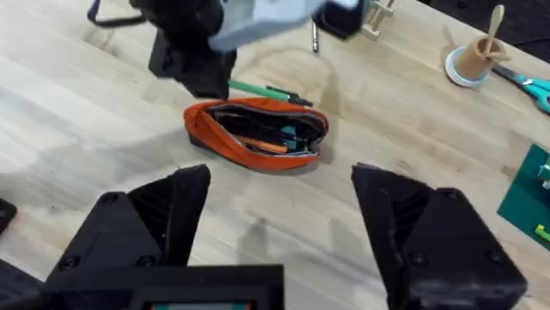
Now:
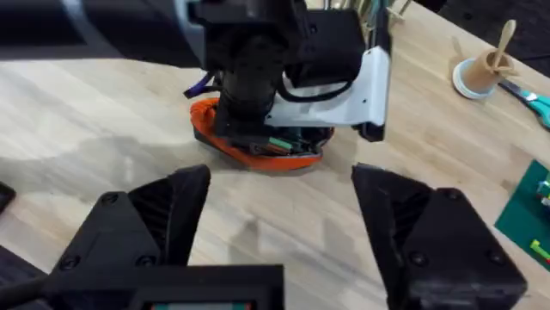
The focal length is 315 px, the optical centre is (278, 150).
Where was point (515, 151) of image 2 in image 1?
[513, 136]
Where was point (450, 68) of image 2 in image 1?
[442, 57]
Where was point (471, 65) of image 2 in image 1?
[463, 53]
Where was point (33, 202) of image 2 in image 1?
[34, 217]
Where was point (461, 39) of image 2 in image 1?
[452, 27]
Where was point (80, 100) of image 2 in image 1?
[76, 113]
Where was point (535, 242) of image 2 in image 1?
[540, 227]
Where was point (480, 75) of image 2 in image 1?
[473, 62]
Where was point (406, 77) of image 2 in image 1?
[399, 70]
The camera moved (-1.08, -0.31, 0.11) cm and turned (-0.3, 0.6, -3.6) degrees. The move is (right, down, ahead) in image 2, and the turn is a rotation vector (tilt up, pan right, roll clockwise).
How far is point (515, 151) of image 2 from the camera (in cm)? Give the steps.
Same point in image 1: (513, 136)
Lens distortion: small
Without the rotation = (513, 136) rotated by (0.3, -0.6, 3.6) degrees = (508, 149)
Shift in x = 508 - 515 = -7 px, too small to triangulate
Estimated depth ≈ 59.4 cm
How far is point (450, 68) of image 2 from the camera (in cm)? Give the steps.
Same point in image 1: (442, 57)
Lens distortion: small
Without the rotation = (442, 57) rotated by (0.3, -0.6, 3.6) degrees = (444, 66)
Shift in x = 444 - 450 = -6 px, too small to triangulate
Estimated depth ≈ 62.3 cm
